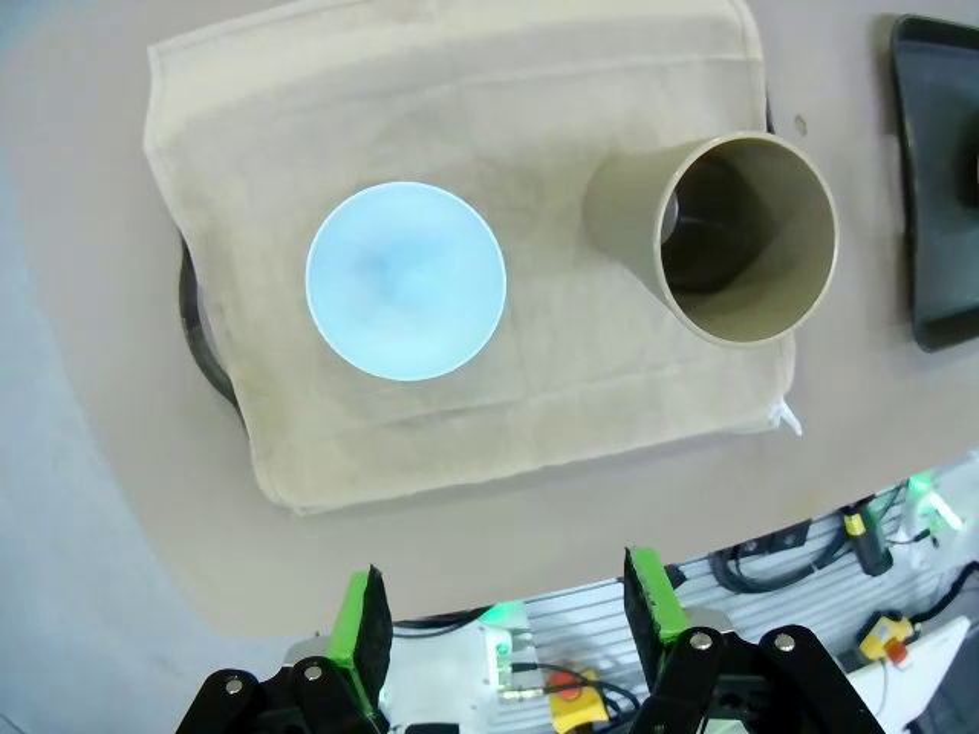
The span of the pale blue bowl seen at (x=406, y=274) from edge to edge is 114 mm.
Of the pair the tan cup seen at (x=722, y=222) and the dark tray seen at (x=943, y=305), the one farther out is the dark tray.
